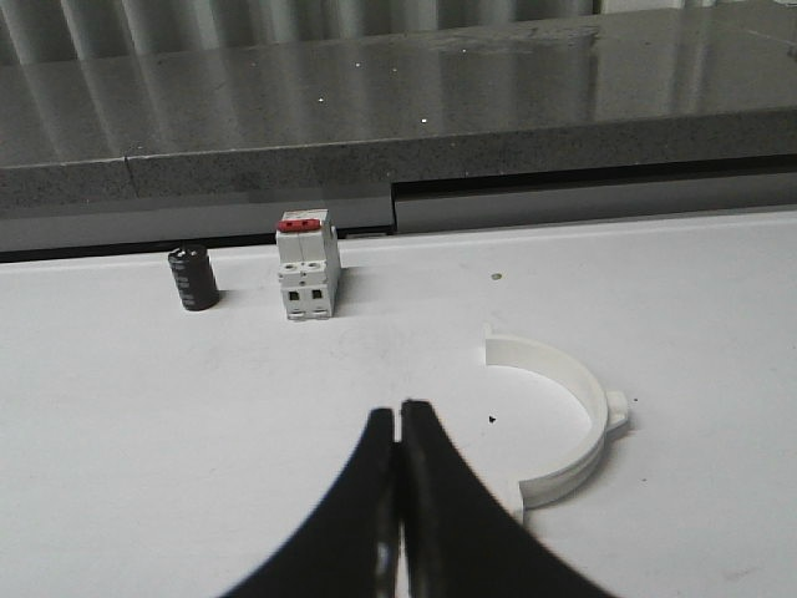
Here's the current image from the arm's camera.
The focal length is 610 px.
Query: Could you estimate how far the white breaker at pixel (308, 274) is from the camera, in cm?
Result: 45.1 centimetres
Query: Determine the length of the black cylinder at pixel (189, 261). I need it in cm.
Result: 5.2 centimetres
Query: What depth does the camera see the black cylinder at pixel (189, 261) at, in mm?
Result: 476 millimetres
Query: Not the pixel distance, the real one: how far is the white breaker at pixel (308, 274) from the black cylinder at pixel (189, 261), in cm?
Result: 9.9 centimetres
